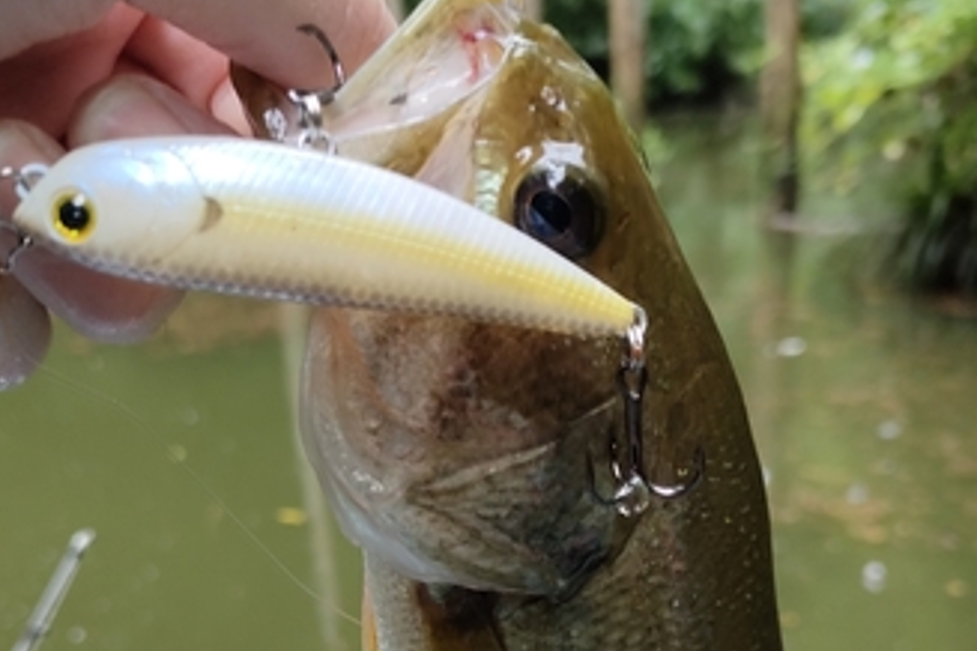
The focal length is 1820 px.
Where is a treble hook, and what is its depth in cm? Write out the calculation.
Position in the image: (634, 470)
Edges: (637, 306), (640, 512)
Size in the image = √((640 - 637)² + (512 - 306)²) = 206 px
Actual size ≈ 3.3 cm
Distance from the camera = focal length × actual size / size in the image = 1820 × 3.3 / 206 = 29.2 cm
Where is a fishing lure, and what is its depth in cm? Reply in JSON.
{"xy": [294, 234], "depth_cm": 22.3}
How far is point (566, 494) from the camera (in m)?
0.285
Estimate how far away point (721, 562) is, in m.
0.299
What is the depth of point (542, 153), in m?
0.275
